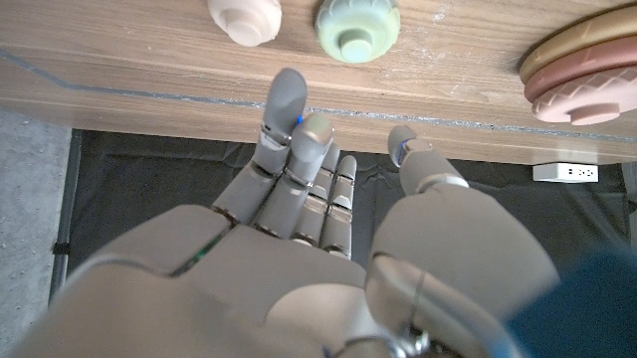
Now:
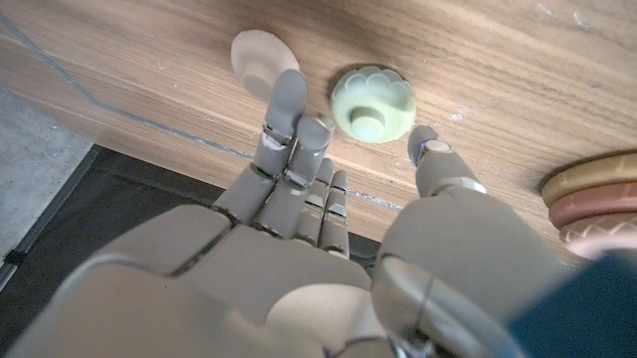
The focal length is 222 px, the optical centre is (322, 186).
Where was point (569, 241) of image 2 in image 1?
[538, 111]
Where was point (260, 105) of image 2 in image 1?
[243, 48]
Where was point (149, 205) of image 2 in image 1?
[155, 174]
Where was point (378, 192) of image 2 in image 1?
[371, 107]
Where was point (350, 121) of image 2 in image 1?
[339, 47]
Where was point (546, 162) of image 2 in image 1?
[523, 42]
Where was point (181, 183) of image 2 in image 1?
[177, 146]
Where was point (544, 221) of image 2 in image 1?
[522, 97]
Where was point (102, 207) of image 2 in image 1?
[112, 188]
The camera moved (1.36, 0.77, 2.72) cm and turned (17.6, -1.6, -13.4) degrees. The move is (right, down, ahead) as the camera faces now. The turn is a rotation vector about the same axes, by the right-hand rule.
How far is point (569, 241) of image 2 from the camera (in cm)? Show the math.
In image 1: (538, 111)
Lens distortion: small
Without the rotation = (538, 111) rotated by (-17.6, 1.6, 13.4) degrees = (549, 232)
Parallax in x = 549 - 569 = -20 px
Pixels from centre = 549 - 322 = 227 px
Depth = (focal length × move right - pixels from centre × move ahead) / parallax = (222 × 1.36 - 227 × 2.72) / (-20) = (301.92 - 617.44) / (-20) = -315.52 / (-20) = 15.8 cm
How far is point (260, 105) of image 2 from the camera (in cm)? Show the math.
In image 1: (243, 48)
Lens distortion: small, but non-square pixels can throw off triangulation
Depth by eye ≈ 22.1 cm
